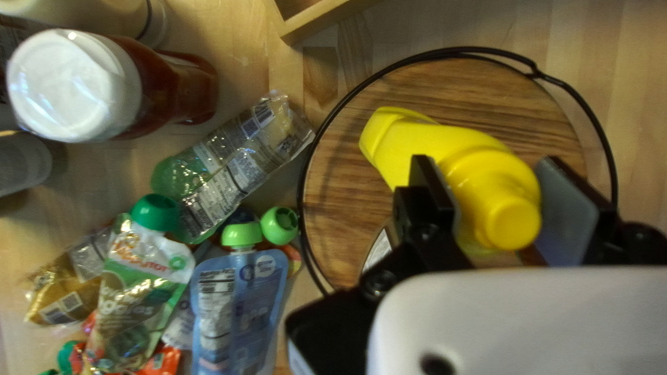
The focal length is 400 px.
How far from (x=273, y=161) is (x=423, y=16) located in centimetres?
16.4

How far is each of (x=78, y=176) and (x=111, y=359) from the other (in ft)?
0.51

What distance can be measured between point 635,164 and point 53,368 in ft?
1.83

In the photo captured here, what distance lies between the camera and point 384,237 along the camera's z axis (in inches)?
11.93

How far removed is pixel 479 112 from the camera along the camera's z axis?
312 mm

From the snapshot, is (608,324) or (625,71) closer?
(608,324)

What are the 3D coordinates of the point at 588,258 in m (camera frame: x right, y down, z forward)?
(0.079, 0.022, 0.129)

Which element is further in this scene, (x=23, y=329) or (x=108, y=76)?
(x=23, y=329)

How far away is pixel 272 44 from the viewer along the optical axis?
0.32 metres

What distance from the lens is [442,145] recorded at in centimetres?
16.7

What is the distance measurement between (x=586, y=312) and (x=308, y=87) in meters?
0.28

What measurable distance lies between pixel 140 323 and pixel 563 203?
1.035 ft

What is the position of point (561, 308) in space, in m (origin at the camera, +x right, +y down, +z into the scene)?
(0.044, 0.024, 0.080)

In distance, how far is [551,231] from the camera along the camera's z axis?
0.15 m

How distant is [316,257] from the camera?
13.23 inches

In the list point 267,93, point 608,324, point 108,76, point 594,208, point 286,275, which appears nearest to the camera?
point 608,324

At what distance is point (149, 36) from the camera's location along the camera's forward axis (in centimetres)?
28.7

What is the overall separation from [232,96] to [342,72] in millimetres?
92

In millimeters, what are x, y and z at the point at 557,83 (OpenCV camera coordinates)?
(157, -74, 285)

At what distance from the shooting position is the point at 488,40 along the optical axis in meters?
0.32

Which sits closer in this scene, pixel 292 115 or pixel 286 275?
pixel 292 115

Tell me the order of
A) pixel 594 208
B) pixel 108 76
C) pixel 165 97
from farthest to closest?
1. pixel 165 97
2. pixel 108 76
3. pixel 594 208

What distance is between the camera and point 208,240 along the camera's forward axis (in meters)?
0.33
